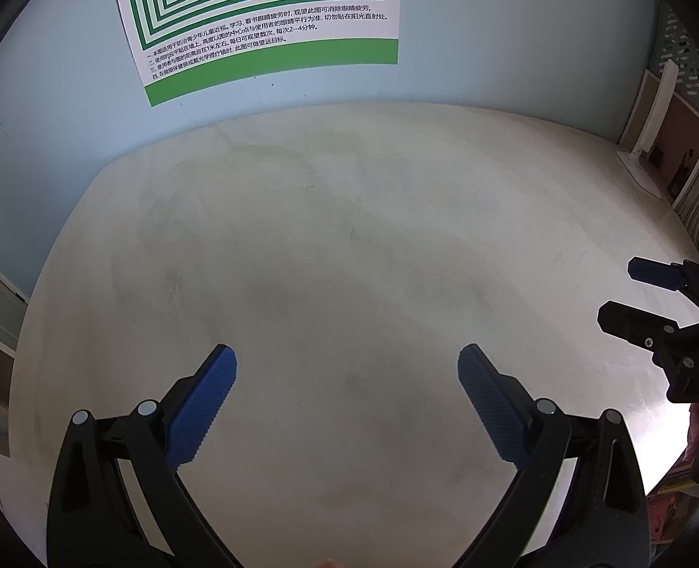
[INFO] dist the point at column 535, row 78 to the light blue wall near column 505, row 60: 88 mm.
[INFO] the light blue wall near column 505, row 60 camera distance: 341 mm.
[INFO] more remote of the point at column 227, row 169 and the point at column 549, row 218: The point at column 227, row 169.
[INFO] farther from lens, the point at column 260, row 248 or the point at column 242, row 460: The point at column 260, row 248.
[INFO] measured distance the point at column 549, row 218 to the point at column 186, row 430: 401 mm.
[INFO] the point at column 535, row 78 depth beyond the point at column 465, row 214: 69 mm.
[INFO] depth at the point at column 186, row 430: 67 mm.
